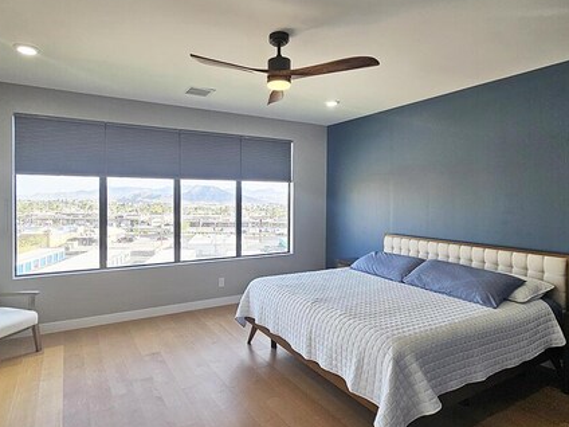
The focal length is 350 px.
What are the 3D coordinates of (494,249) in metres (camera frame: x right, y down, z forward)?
(2.05, 0.33, 3.69)

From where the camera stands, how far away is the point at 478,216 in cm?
390

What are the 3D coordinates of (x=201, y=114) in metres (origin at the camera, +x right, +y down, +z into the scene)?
(-1.11, -1.32, 4.56)

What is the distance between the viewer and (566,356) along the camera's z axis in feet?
9.71

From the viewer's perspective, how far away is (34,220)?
3729 mm

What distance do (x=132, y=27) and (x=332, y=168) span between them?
388cm

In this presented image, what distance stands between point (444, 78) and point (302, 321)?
269 cm

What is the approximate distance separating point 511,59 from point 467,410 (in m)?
2.80

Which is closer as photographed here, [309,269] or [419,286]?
[419,286]

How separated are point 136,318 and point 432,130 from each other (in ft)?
13.7

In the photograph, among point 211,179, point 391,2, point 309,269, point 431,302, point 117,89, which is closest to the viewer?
point 391,2

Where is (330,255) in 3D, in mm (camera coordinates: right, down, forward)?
(720, 659, 5832)

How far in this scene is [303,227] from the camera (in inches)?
221

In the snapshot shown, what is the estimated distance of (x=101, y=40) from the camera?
8.21ft

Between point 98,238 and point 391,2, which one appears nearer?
point 391,2

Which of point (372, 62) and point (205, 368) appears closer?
point (372, 62)

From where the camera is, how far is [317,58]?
286 cm

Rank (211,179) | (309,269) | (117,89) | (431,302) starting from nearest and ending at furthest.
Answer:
(431,302), (117,89), (211,179), (309,269)

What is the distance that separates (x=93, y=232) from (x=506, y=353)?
412 centimetres

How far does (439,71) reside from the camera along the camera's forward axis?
10.9ft

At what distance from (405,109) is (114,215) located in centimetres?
386

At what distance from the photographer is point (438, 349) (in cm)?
231

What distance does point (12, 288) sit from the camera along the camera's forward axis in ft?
11.7
